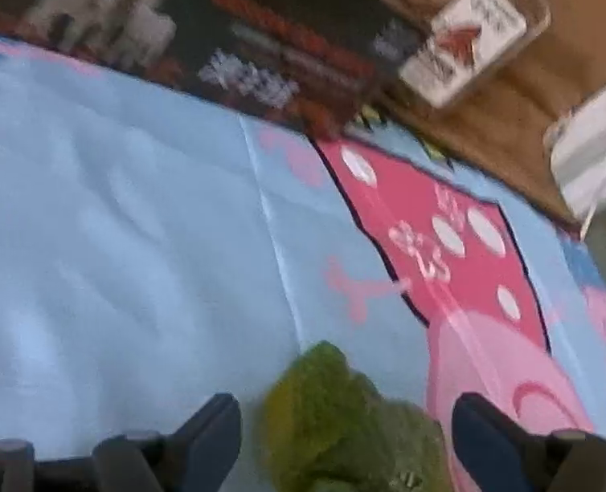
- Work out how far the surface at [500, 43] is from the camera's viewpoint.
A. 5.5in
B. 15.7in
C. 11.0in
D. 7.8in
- B
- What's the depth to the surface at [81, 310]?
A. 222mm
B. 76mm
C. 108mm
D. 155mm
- D
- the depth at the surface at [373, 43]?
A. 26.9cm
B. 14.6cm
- A
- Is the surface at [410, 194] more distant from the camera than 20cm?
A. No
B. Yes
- B
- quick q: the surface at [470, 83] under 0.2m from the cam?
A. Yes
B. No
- B
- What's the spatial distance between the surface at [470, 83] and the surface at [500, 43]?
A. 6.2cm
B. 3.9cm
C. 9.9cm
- B
